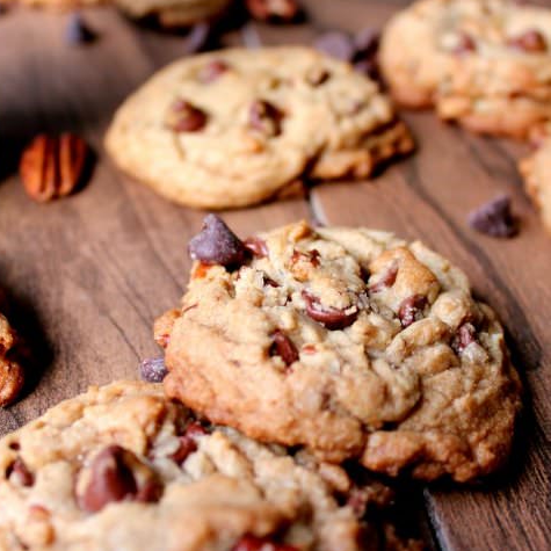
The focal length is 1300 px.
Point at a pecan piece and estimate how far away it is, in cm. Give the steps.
Position in the image: (52, 166)
Edge pixels: (28, 194), (79, 137)
Apparent size = sqrt((79 - 28)^2 + (194 - 137)^2) = 76 px
Actual size: about 2.0 cm
Depth = focal length * actual size / apparent size = 1300 * 2.0 / 76 = 34.2 cm
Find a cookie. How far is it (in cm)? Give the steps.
Position in the image: (343, 348)
Edge pixels: (183, 296), (517, 407)
Apparent size = sqrt((517 - 183)^2 + (407 - 296)^2) = 352 px
Actual size: about 7.1 cm
Depth = focal length * actual size / apparent size = 1300 * 7.1 / 352 = 26.2 cm
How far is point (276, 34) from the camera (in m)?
0.408
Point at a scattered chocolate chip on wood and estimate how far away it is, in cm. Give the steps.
Position in the image: (494, 218)
Edge pixels: (468, 217), (516, 219)
Apparent size = sqrt((516 - 468)^2 + (219 - 217)^2) = 48 px
Actual size: about 1.2 cm
Depth = focal length * actual size / apparent size = 1300 * 1.2 / 48 = 32.5 cm
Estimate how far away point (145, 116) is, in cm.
34.5
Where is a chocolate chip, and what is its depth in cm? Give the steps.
Position in the image: (108, 479)
Edge pixels: (93, 510), (123, 449)
Apparent size = sqrt((123 - 93)^2 + (510 - 449)^2) = 68 px
Actual size: about 1.3 cm
Depth = focal length * actual size / apparent size = 1300 * 1.3 / 68 = 24.9 cm
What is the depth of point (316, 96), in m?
0.342
